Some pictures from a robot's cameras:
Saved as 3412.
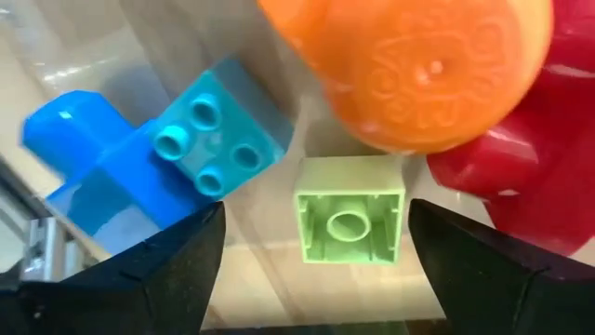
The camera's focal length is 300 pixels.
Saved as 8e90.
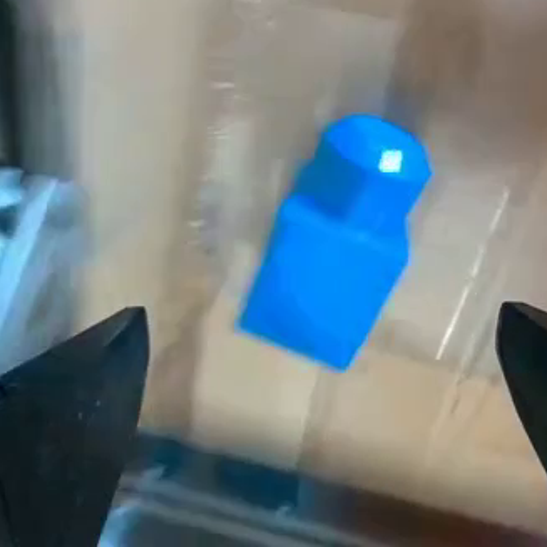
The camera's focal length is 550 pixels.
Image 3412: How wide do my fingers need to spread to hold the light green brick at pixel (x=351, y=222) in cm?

About 3.2 cm.

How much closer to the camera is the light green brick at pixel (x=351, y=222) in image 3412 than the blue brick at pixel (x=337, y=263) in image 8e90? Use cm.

2.6 cm.

